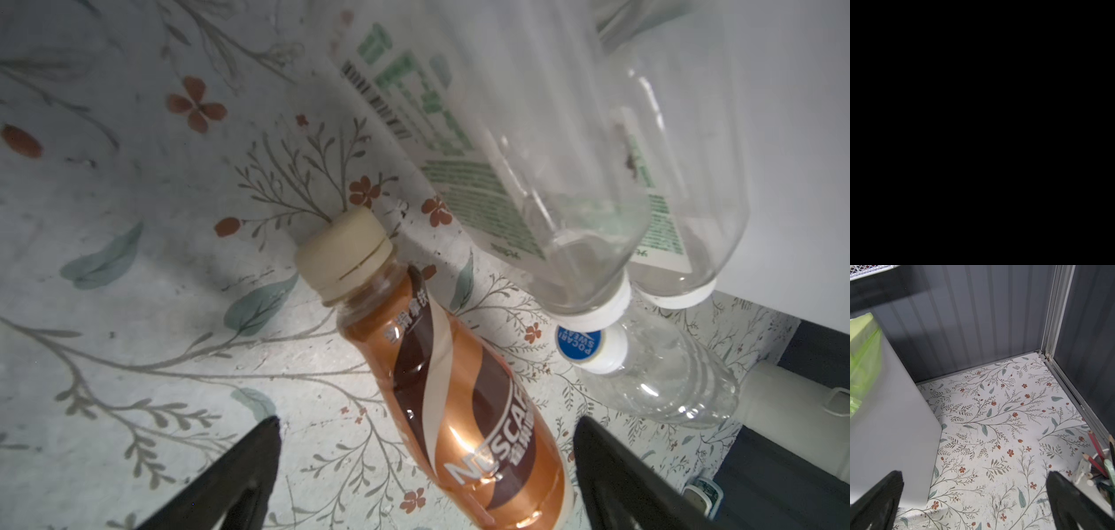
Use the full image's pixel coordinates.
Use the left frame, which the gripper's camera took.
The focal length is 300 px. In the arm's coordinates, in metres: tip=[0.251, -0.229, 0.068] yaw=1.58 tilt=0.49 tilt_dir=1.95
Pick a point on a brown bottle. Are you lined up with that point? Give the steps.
Brown bottle: pixel (453, 395)
Going straight down, the gripper lands at: (405, 406)
Error right in the picture ≈ 0.017 m
Error up in the picture ≈ 0.003 m
Picture right, in the arm's axes = (cos(yaw), sin(yaw)) = (cos(1.58), sin(1.58)) = (-0.009, 1.000)
Picture up, in the arm's axes = (-sin(yaw), cos(yaw)) = (-1.000, -0.009)
Move = error right · picture right + error up · picture up = 0.017 · (-0.009, 1.000) + 0.003 · (-1.000, -0.009) = (-0.003, 0.017) m
Target = tip + move = (0.251, -0.229) + (-0.003, 0.017) = (0.248, -0.212) m
Length of the move = √((-0.003)² + 0.017²) = 0.017 m
Lined up (within 0.02 m)? 0.017 < 0.02, so yes
